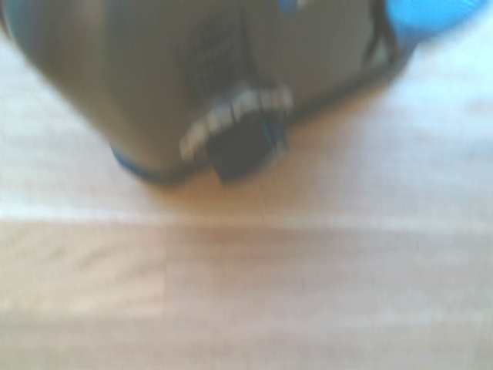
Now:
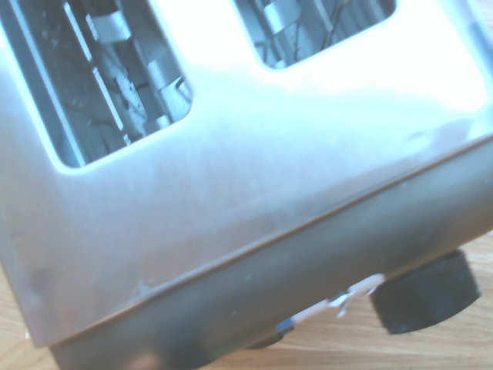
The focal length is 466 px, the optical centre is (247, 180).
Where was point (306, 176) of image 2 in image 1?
out of view
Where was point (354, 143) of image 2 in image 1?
out of view
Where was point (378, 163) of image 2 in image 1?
out of view
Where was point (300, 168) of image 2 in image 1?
out of view
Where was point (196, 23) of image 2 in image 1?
out of view
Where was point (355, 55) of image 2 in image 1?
out of view
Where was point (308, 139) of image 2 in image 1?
out of view
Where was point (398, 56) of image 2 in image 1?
out of view
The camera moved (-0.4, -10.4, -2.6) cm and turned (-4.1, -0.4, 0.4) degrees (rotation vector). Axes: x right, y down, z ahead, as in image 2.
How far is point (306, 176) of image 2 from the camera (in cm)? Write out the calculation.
In image 1: out of view, so can't triangulate
Depth ≈ 11.2 cm
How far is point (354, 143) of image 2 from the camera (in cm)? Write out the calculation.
In image 1: out of view, so can't triangulate
Depth ≈ 11.2 cm
